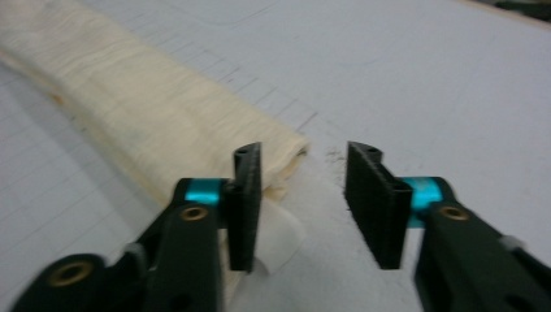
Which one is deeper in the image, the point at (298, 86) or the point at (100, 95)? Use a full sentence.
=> In this photo, of the point at (100, 95) and the point at (298, 86), the more distant one is the point at (298, 86).
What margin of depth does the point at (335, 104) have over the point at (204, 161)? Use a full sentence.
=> Relative to the point at (204, 161), the point at (335, 104) is further back by 2.9in.
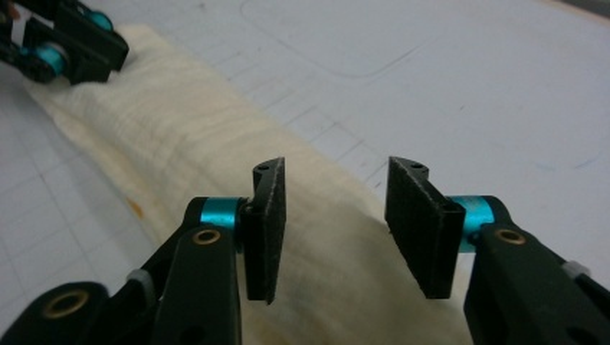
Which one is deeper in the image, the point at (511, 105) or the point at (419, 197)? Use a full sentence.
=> In this photo, of the point at (419, 197) and the point at (511, 105), the more distant one is the point at (511, 105).
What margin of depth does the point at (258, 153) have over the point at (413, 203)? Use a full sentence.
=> Relative to the point at (413, 203), the point at (258, 153) is further back by 2.8in.
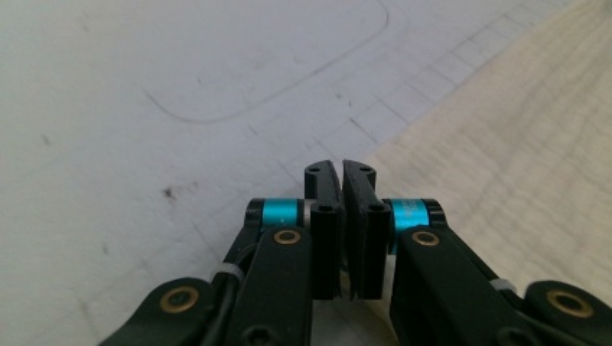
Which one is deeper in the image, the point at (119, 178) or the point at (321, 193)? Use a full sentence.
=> In this photo, of the point at (321, 193) and the point at (119, 178), the more distant one is the point at (119, 178).
